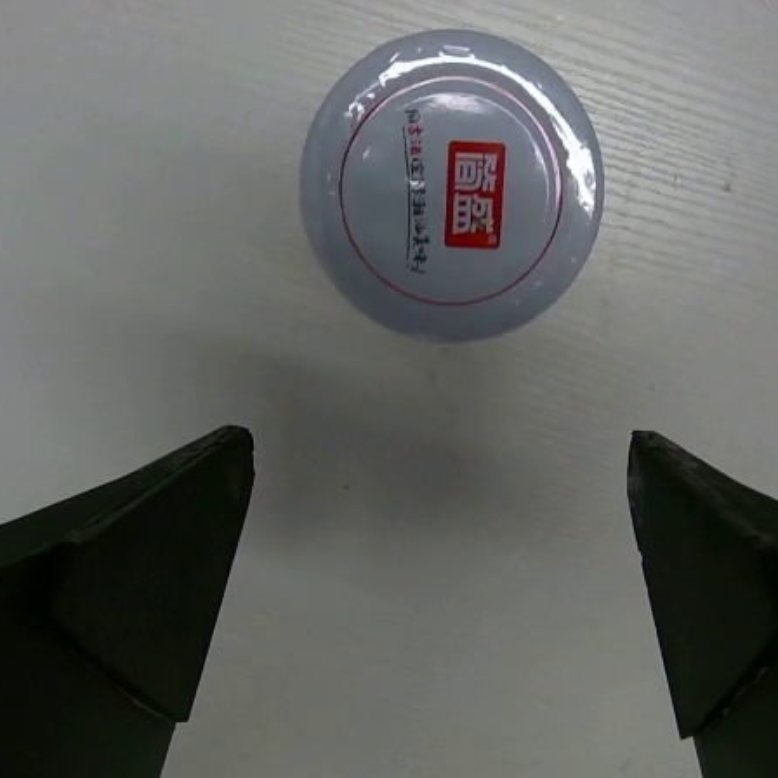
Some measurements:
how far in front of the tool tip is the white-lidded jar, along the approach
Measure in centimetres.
3.0 cm.

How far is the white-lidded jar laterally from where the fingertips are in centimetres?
About 0.3 cm right, I think.

